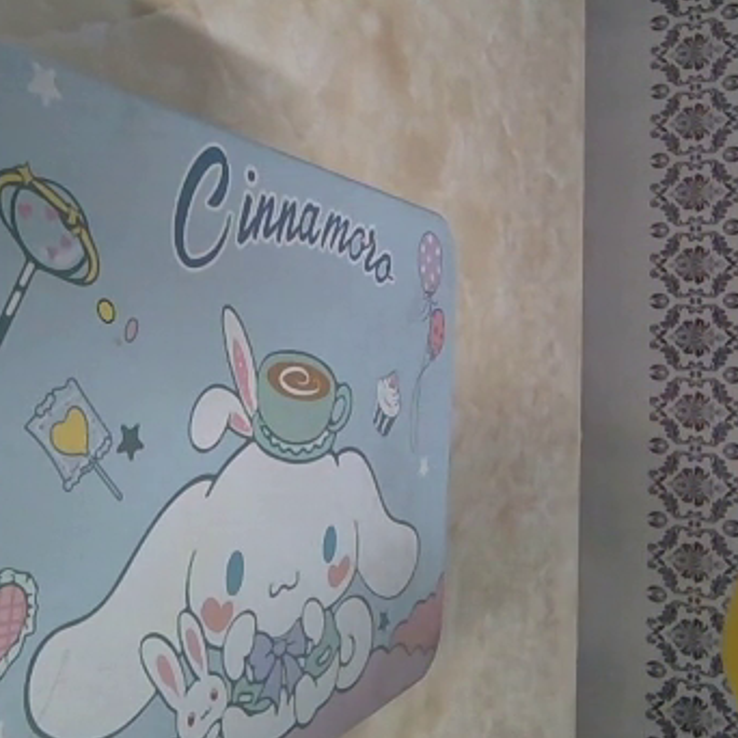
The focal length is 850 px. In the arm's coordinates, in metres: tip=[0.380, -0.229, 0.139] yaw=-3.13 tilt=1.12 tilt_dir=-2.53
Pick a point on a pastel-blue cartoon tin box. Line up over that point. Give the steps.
Pastel-blue cartoon tin box: pixel (121, 417)
Spot straight below the gripper: (13, 549)
Offset right in the picture ≈ 0.020 m
Offset up in the picture ≈ 0.018 m
Picture right, in the arm's axes = (cos(yaw), sin(yaw)) = (cos(-3.13), sin(-3.13)) = (-1.000, -0.012)
Picture up, in the arm's axes = (-sin(yaw), cos(yaw)) = (0.012, -1.000)
Move = offset right × picture right + offset up × picture up = 0.020 × (-1.000, -0.012) + 0.018 × (0.012, -1.000) = (-0.020, -0.018) m
Target = tip + move = (0.380, -0.229) + (-0.020, -0.018) = (0.360, -0.247) m
Length of the move = √((-0.020)² + (-0.018)²) = 0.027 m
Lined up before moving (within 0.02 m)? 0.027 ≥ 0.02, so no
